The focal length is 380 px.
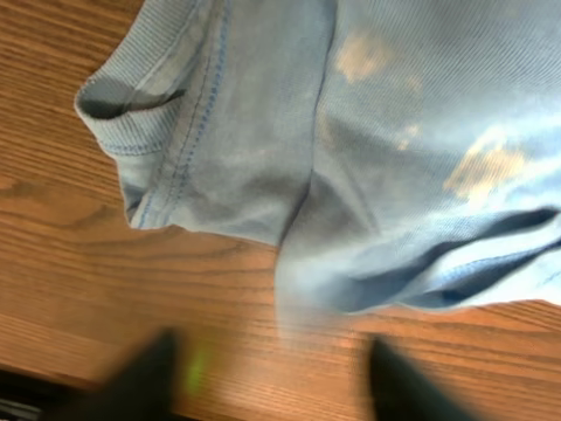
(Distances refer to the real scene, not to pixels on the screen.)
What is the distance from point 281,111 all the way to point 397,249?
7.4 centimetres

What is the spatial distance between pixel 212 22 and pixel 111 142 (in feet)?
0.179

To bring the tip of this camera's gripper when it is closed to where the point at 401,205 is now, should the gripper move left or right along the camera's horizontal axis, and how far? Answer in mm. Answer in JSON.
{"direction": "right", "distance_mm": 47}

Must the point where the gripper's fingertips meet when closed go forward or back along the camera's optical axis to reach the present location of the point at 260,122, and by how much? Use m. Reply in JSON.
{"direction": "forward", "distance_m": 0.031}

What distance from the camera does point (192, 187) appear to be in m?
0.138

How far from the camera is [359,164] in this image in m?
0.132

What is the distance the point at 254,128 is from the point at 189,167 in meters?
0.027

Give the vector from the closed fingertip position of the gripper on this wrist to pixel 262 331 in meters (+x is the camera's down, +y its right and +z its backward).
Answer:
(0.033, -0.008, -0.114)

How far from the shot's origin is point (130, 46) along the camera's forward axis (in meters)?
0.118

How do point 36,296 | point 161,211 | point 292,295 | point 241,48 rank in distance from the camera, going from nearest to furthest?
point 241,48 → point 161,211 → point 292,295 → point 36,296

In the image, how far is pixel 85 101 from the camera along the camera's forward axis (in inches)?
5.04

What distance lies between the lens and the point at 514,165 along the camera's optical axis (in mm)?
124

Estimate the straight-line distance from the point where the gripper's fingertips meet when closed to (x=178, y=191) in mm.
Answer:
69

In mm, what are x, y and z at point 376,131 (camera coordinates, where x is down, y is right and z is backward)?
(-26, 31, -124)

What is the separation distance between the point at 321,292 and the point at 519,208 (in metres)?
0.089

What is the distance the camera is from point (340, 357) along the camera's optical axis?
0.214 m

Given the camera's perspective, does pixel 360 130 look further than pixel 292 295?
No

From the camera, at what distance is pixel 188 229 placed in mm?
154

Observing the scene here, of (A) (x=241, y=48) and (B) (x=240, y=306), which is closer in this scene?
(A) (x=241, y=48)

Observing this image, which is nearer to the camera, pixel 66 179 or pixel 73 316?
pixel 66 179

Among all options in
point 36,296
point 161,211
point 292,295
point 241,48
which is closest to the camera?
point 241,48

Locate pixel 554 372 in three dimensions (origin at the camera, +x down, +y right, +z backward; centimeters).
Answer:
(8.4, 14.3, -19.7)

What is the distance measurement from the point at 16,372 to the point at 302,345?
0.765ft

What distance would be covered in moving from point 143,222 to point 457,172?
0.375 feet

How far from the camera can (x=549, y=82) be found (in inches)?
4.18

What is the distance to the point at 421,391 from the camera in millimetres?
63

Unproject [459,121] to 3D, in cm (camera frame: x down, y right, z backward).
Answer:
(-2.8, 5.5, -11.7)
